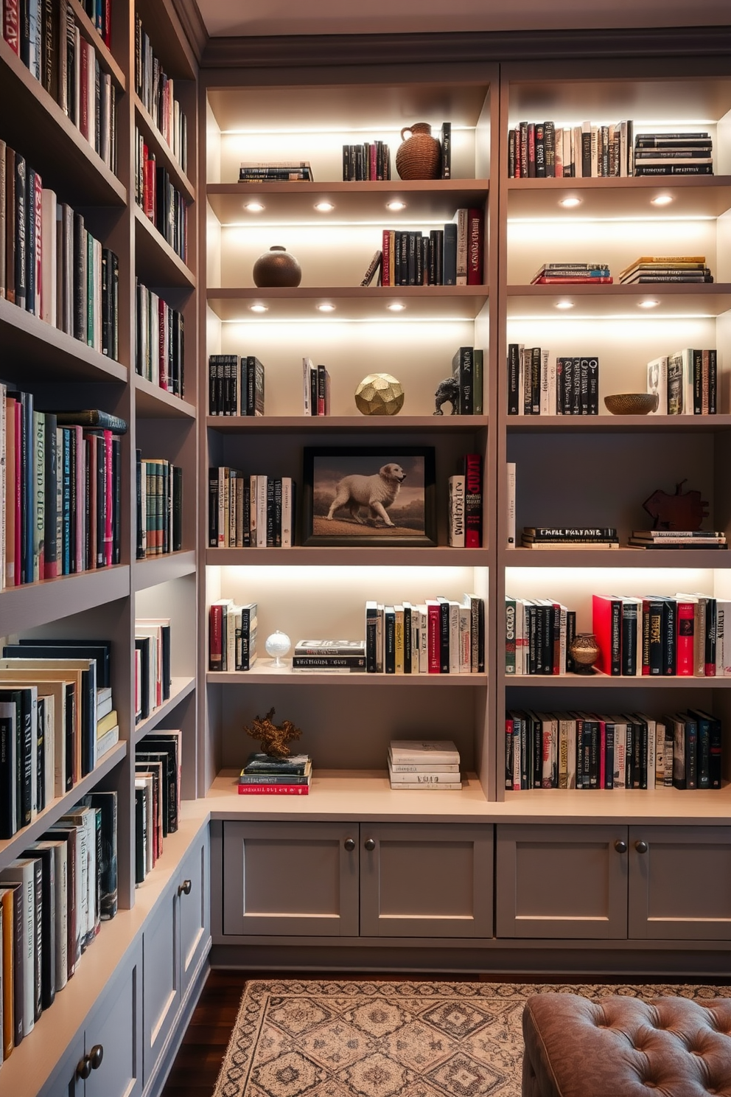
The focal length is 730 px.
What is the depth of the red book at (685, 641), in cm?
247.9
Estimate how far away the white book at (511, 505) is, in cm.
245.9
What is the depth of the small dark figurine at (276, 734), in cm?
256.2
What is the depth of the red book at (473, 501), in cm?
250.2
